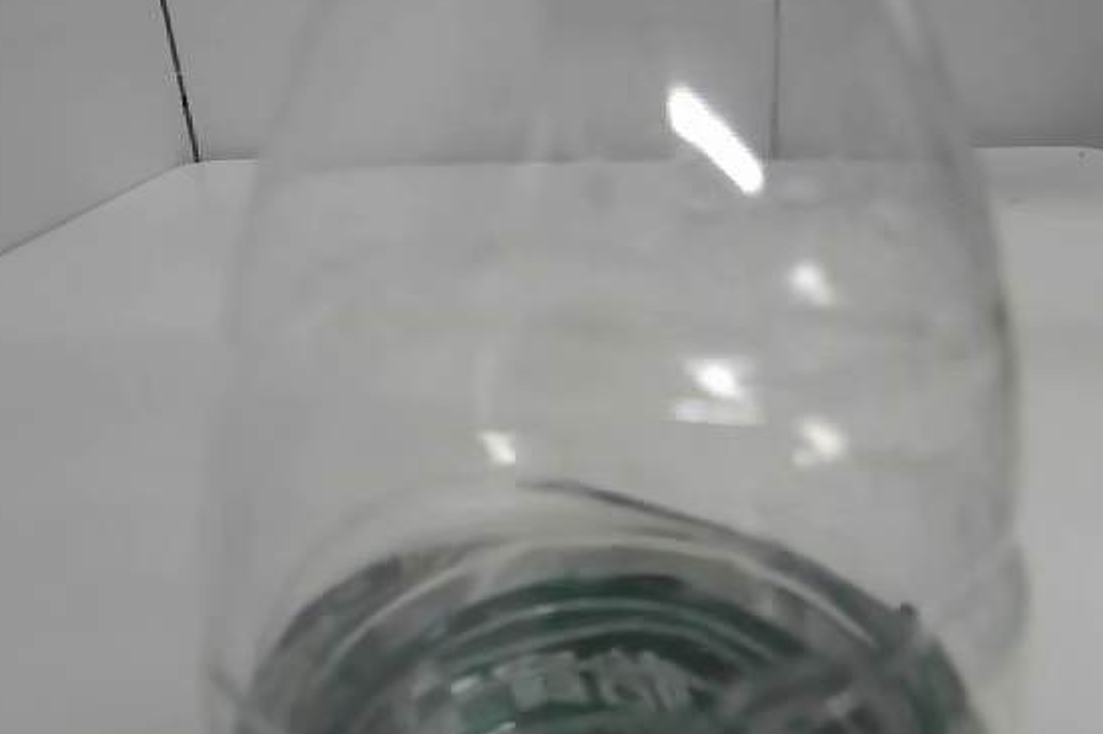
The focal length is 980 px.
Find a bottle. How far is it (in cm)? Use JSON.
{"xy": [630, 444], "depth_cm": 30.2}
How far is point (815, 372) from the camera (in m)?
0.342
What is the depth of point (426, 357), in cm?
35.6
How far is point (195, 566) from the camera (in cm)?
26.0
